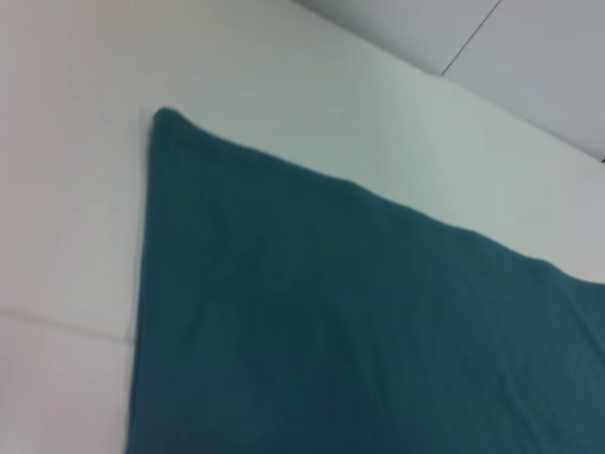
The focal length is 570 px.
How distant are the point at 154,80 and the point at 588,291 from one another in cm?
47.3

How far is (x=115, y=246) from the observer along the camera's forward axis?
0.328 metres

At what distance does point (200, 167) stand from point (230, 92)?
0.127 metres

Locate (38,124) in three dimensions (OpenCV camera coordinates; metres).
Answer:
(-0.160, -0.066, 0.361)

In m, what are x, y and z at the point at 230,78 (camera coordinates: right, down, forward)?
(-0.060, -0.138, 0.524)

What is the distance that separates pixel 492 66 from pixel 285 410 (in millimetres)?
700

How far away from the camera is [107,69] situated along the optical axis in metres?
0.437

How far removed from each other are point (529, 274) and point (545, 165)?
0.316 m

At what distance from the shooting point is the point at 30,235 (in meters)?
0.304

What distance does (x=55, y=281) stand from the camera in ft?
0.960

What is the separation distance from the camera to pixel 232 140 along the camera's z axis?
459mm

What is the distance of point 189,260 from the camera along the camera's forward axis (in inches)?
13.63

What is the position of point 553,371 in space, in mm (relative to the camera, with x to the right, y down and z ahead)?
(208, 114, 470)

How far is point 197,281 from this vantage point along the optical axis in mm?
339

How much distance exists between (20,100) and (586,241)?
63.2 cm

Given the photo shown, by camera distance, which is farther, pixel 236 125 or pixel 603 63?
pixel 603 63

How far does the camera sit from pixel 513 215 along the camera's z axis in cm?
64.6

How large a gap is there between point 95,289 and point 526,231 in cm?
48.6

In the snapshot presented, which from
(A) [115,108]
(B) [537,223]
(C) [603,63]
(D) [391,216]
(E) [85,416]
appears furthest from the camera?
(C) [603,63]

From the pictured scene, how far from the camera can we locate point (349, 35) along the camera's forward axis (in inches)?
30.07

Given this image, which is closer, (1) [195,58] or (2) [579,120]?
(1) [195,58]

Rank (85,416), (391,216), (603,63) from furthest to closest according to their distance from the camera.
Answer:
(603,63) > (391,216) > (85,416)

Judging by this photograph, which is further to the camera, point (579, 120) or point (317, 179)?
point (579, 120)
